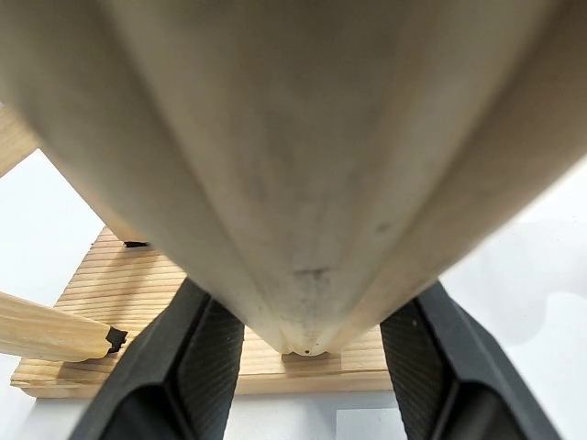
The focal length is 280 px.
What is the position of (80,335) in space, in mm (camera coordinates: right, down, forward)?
(-117, 51, 146)

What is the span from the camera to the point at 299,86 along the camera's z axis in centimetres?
2.9

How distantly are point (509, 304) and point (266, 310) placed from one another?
0.590 feet

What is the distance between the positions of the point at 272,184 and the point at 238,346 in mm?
60

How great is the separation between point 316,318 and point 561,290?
0.197m

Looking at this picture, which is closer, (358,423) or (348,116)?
(348,116)

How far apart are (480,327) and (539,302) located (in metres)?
0.160

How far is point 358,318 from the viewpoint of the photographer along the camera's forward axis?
70mm

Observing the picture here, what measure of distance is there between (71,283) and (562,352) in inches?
12.66

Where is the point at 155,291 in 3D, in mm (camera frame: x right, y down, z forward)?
(-98, 35, 186)

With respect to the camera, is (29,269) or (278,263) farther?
(29,269)

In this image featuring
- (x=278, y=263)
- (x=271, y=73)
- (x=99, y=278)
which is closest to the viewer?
(x=271, y=73)

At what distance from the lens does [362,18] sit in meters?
0.026

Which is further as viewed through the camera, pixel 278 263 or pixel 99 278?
pixel 99 278

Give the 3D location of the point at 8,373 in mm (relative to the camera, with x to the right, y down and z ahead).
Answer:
(-199, 91, 184)

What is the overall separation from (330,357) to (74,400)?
6.00 inches

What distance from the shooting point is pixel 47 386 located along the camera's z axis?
15.4cm

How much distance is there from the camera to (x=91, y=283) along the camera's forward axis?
0.201 m

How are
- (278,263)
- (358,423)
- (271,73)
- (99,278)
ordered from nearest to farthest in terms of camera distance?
(271,73), (278,263), (358,423), (99,278)

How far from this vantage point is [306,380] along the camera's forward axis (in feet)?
0.443

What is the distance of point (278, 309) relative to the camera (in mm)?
66

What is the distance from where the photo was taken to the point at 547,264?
191 mm

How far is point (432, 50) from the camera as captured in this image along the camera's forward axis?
0.028 metres
